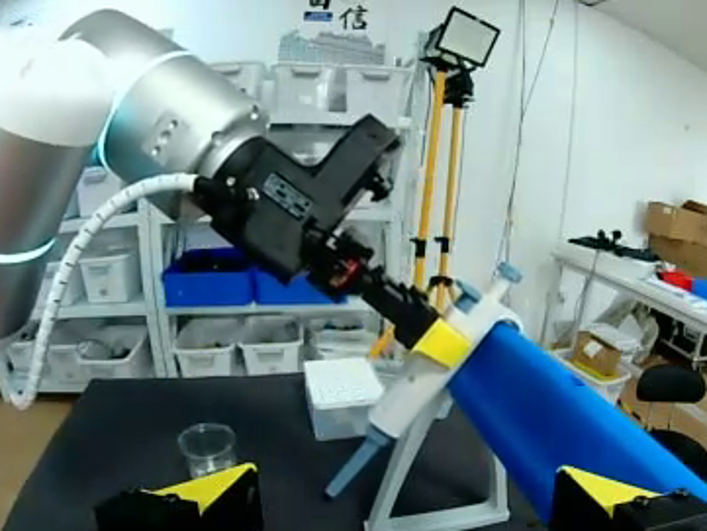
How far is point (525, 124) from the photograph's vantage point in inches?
94.60

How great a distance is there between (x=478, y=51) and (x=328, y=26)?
0.987 metres

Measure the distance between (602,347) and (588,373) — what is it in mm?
153

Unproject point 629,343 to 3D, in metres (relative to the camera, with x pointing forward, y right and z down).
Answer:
(2.173, 1.749, 0.452)

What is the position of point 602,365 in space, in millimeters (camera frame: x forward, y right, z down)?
(1812, 1281, 488)

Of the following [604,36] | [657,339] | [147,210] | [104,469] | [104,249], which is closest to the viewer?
[104,469]

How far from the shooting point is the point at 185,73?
0.234 meters

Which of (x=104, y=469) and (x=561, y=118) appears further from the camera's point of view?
(x=561, y=118)

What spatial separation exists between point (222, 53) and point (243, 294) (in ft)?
4.536

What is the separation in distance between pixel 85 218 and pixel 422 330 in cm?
197.5

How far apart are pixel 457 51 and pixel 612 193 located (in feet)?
6.166

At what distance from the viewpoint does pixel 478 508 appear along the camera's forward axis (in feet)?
1.277

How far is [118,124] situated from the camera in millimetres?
222

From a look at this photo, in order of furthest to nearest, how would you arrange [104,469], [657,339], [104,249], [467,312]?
[657,339], [104,249], [104,469], [467,312]

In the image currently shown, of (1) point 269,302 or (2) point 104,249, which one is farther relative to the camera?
(2) point 104,249

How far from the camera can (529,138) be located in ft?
7.957

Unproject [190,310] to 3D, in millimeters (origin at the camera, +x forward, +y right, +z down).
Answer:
(1775, -744, 182)

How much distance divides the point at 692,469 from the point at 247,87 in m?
2.209

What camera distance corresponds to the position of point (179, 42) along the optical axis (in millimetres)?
1986

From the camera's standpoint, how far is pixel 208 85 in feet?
0.780

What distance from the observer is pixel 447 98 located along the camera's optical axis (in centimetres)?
180.7

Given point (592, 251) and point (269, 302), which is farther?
point (592, 251)

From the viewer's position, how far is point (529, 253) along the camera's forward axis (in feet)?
8.559
